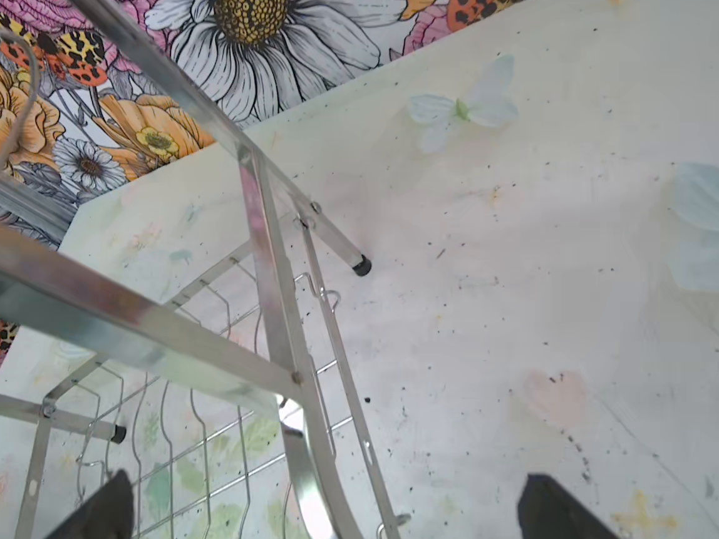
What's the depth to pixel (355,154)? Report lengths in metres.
0.446 m
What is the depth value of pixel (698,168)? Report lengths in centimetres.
27.6 cm
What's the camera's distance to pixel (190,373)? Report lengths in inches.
4.6 in
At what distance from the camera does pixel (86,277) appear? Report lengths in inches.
3.9 in
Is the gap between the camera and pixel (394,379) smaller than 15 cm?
no
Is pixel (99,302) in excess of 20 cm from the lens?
no
